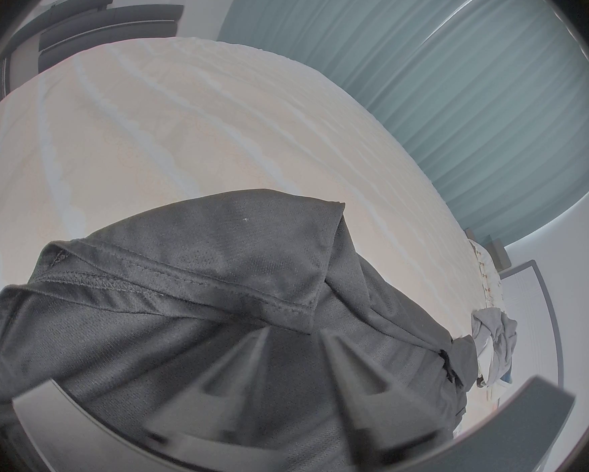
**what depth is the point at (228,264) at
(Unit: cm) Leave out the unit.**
9.2

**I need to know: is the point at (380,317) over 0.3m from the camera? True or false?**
false

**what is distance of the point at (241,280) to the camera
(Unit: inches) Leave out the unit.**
3.6

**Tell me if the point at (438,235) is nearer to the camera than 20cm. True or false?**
false

